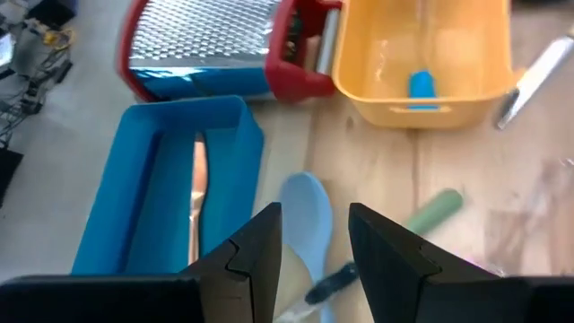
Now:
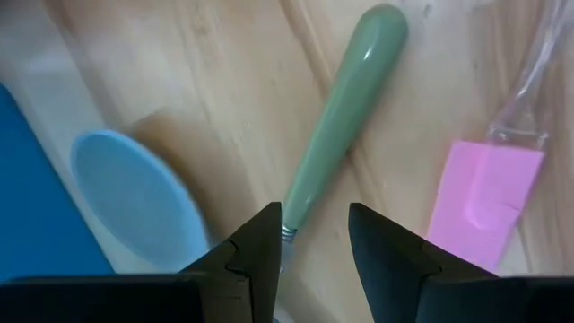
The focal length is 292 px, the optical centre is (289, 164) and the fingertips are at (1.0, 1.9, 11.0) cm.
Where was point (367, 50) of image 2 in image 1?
[441, 204]
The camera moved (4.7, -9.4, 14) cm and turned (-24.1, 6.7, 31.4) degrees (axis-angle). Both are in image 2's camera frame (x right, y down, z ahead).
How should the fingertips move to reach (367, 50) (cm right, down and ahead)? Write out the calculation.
Same point in image 1: (441, 204)
Lens distortion: small
With the camera's turn undone = (441, 204) rotated by (24.1, -6.7, -31.4) degrees = (377, 5)
Parallax in y = 5 − 50 = -45 px
Pixels from centre = 5 − 164 = -159 px
Depth = (focal length × move down − pixels from centre × move ahead) / parallax = (292 × (-9.4) − (-159) × 14) / (-45) = (-2744.8 − (-2226)) / (-45) = -518.8 / (-45) = 11.5 cm
Right of the camera = (x − centre x) × depth / focal length = (367 − 289) × 11.5 / 292 = 3.1 cm
Down from the camera = (y − centre y) × depth / focal length = (50 − 164) × 11.5 / 292 = -4.5 cm
Offset = (right, down, depth) − fingertips = (3.1, -4.5, 11.5) − (1.0, 1.9, 11.0) = (2.1, -6.4, 0.5) cm
Would closing now pinch that exact spot? no
